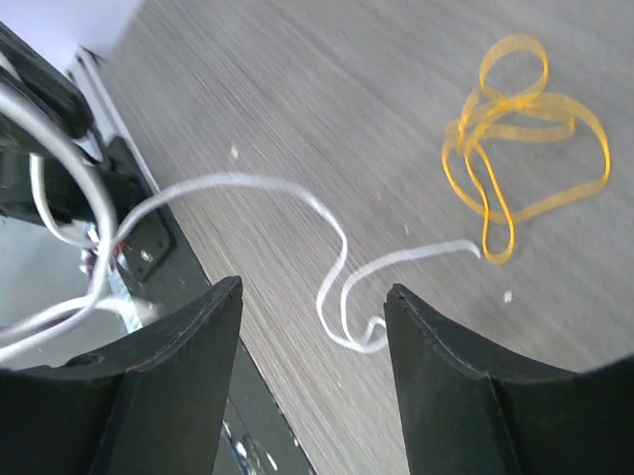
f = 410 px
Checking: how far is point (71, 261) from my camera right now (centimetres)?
I'd say 54.1 centimetres.
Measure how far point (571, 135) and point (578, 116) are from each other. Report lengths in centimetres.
1.2 centimetres or so.
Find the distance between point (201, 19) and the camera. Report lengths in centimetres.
The depth is 46.3 centimetres.
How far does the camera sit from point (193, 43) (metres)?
The camera is 0.465 metres from point (193, 43).
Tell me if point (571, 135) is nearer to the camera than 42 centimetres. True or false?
true
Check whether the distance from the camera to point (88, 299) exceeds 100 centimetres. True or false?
false
